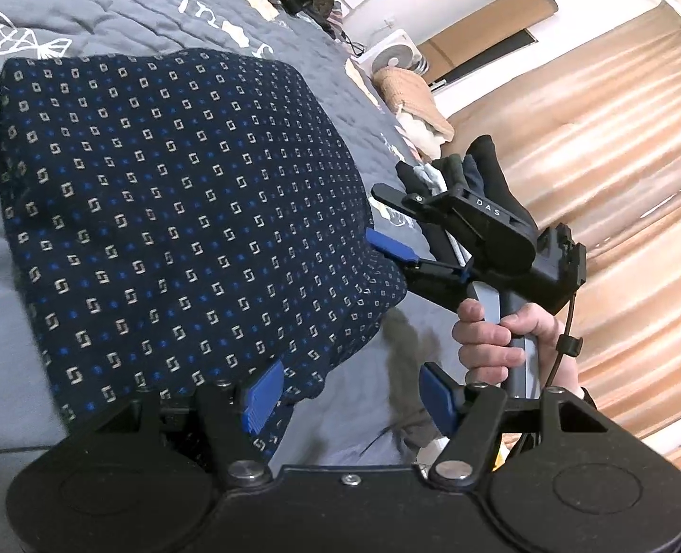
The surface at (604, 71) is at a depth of 124 cm.
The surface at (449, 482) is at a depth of 6 cm.
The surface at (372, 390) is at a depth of 29 cm.
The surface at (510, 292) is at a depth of 27 cm.
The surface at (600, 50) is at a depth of 123 cm.
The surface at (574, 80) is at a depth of 134 cm.
